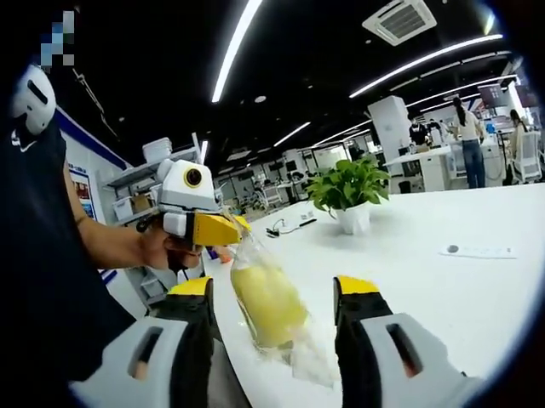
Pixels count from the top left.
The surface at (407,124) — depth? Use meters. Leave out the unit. 3.831
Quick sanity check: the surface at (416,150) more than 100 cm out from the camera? yes
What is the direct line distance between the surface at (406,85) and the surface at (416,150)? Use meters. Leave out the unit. 2.426
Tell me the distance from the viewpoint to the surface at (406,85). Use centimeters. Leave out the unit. 323.5
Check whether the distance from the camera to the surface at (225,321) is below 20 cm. no
